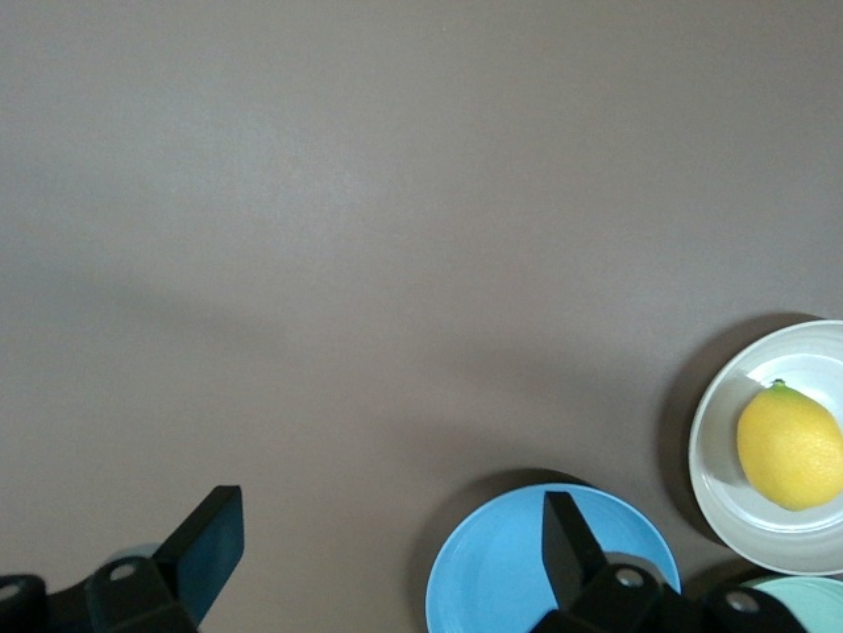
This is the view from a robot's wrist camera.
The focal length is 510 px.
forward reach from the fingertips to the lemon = 7.4 inches.
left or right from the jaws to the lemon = Right.
